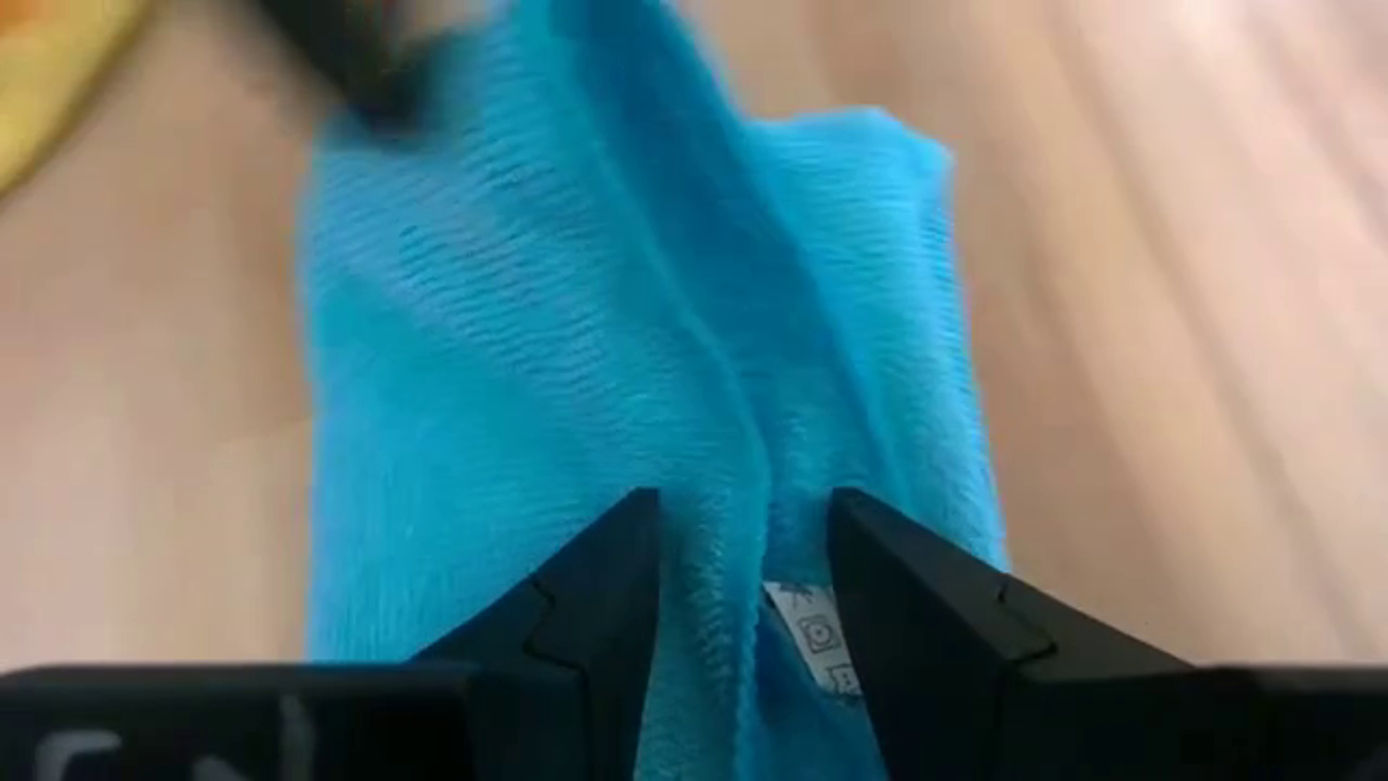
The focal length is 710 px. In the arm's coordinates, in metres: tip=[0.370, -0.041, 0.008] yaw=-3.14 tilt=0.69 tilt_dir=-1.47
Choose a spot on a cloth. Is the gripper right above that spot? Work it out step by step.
Cloth: pixel (727, 469)
Where the gripper would land: (757, 517)
Offset right in the image ≈ -0.004 m
Offset up in the image ≈ 0.007 m
Image right, in the arm's axes = (cos(yaw), sin(yaw)) = (cos(-3.14), sin(-3.14)) = (-1.000, -0.002)
Image up, in the arm's axes = (-sin(yaw), cos(yaw)) = (0.002, -1.000)
Move = offset right * image right + offset up * image up = -0.004 * (-1.000, -0.002) + 0.007 * (0.002, -1.000) = (0.004, -0.007) m
New position = tip + move = (0.370, -0.041) + (0.004, -0.007) = (0.374, -0.048) m
Distance to move = sqrt(0.004^2 + (-0.007)^2) = 0.008 m
Lined up (within 0.02 m)? 0.008 < 0.02, so yes
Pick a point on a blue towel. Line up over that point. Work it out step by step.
Blue towel: pixel (738, 521)
Where the gripper would land: (757, 517)
Offset right in the image ≈ -0.003 m
Offset up in the image ≈ -0.001 m
Image right, in the arm's axes = (cos(yaw), sin(yaw)) = (cos(-3.14), sin(-3.14)) = (-1.000, -0.002)
Image up, in the arm's axes = (-sin(yaw), cos(yaw)) = (0.002, -1.000)
Move = offset right * image right + offset up * image up = -0.003 * (-1.000, -0.002) + (-0.001) * (0.002, -1.000) = (0.003, 0.001) m
New position = tip + move = (0.370, -0.041) + (0.003, 0.001) = (0.373, -0.040) m
Distance to move = sqrt(0.003^2 + 0.001^2) = 0.003 m
Lined up already (within 0.02 m)? 0.003 < 0.02, so yes
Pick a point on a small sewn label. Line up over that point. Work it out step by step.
Small sewn label: pixel (807, 636)
Where the gripper would land: (757, 517)
Offset right in the image ≈ 0.008 m
Offset up in the image ≈ -0.018 m
Image right, in the arm's axes = (cos(yaw), sin(yaw)) = (cos(-3.14), sin(-3.14)) = (-1.000, -0.002)
Image up, in the arm's axes = (-sin(yaw), cos(yaw)) = (0.002, -1.000)
Move = offset right * image right + offset up * image up = 0.008 * (-1.000, -0.002) + (-0.018) * (0.002, -1.000) = (-0.008, 0.018) m
New position = tip + move = (0.370, -0.041) + (-0.008, 0.018) = (0.362, -0.023) m
Distance to move = sqrt((-0.008)^2 + 0.018^2) = 0.01970 m
Lined up already (within 0.02 m)? 0.01970 < 0.02, so yes
